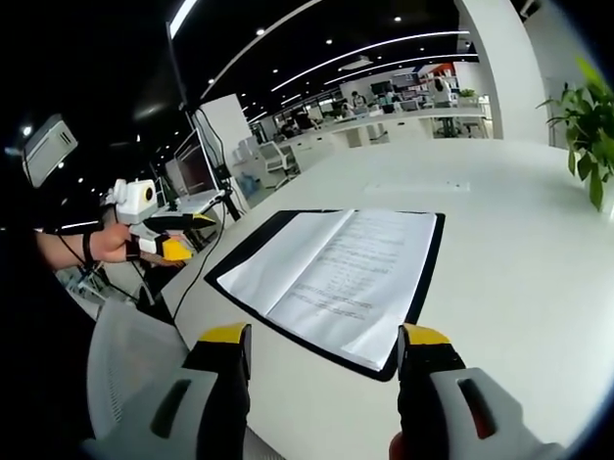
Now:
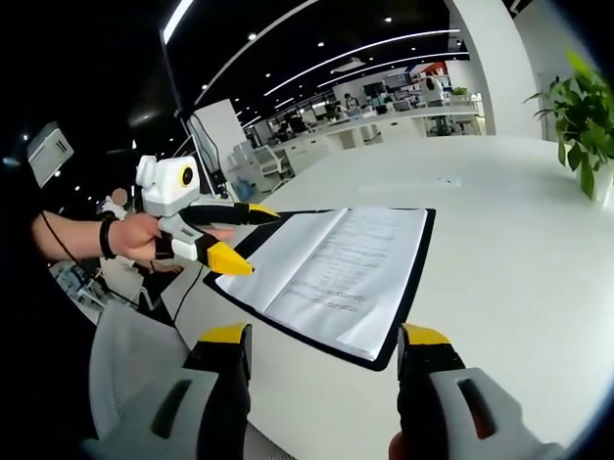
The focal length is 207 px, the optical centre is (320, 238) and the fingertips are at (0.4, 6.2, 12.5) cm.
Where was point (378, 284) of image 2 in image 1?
[386, 291]
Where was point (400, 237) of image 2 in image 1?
[408, 242]
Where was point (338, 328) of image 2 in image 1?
[344, 336]
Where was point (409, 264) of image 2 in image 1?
[418, 271]
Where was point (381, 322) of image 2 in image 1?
[389, 332]
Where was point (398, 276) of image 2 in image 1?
[406, 283]
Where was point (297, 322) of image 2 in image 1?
[301, 328]
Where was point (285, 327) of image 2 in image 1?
[288, 332]
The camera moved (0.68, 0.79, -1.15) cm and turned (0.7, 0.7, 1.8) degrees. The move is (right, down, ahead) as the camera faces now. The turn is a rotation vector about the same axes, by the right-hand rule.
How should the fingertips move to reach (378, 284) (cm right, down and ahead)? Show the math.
In image 1: (386, 291)
Lens distortion: small
Corrected for the turn = (386, 291) rotated by (-0.7, -0.7, -1.8) degrees = (385, 291)
Shift in x = 385 − 378 = 7 px, too small to triangulate
Depth by eye ≈ 26.7 cm
Right of the camera ≈ 7.8 cm
Down from the camera ≈ 6.2 cm
Offset = (right, down, depth) − fingertips = (7.8, 6.2, 26.7) − (0.4, 6.2, 12.5) = (7.4, 0.0, 14.2) cm
Between the fingers? no
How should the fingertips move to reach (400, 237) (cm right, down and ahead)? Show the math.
In image 1: (408, 242)
Lens distortion: small
Corrected for the turn = (408, 242) rotated by (-0.7, -0.7, -1.8) degrees = (405, 242)
Shift in x = 405 − 400 = 5 px, too small to triangulate
Depth by eye ≈ 33.4 cm
Right of the camera ≈ 13.5 cm
Down from the camera ≈ -0.2 cm
Offset = (right, down, depth) − fingertips = (13.5, -0.2, 33.4) − (0.4, 6.2, 12.5) = (13.1, -6.4, 20.9) cm
Between the fingers? no
